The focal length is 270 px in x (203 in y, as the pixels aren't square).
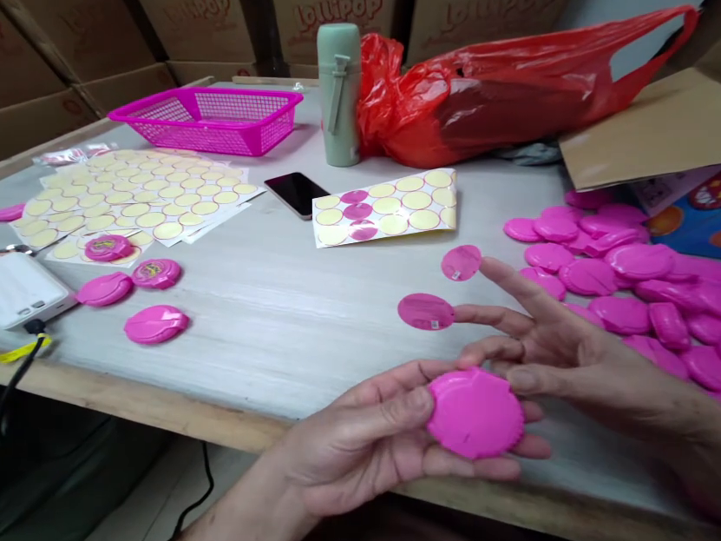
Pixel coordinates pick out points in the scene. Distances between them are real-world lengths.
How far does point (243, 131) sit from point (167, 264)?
367 mm

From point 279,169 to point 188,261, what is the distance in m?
0.297

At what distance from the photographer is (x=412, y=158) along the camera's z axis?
1.585 feet

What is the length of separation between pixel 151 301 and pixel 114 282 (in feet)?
0.179

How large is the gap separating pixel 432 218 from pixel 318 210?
16.7 centimetres

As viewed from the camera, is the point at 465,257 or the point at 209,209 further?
the point at 209,209

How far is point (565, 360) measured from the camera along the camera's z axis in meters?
0.200

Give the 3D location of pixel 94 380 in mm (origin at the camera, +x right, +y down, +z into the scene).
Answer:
(-244, 133, 244)

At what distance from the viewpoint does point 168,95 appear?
22.86 inches

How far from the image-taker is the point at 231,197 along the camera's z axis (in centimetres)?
43.8

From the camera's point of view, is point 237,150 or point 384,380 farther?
point 237,150

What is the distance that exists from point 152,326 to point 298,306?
155mm

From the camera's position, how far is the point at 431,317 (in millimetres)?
203

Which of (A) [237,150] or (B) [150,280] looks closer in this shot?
(B) [150,280]

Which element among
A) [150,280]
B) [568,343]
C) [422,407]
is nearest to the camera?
[422,407]

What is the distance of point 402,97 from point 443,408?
1.738ft

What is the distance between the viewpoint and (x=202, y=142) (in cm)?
52.6

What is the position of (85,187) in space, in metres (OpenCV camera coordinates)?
(-0.478, -0.192, 0.432)

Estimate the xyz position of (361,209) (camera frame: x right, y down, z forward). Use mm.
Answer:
(1, -119, 391)

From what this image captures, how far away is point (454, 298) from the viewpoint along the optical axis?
326 millimetres

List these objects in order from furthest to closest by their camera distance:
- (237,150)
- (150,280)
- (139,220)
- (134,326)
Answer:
(237,150) > (139,220) > (150,280) > (134,326)

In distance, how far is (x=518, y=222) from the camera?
0.390 m

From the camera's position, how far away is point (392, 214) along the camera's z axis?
14.76 inches
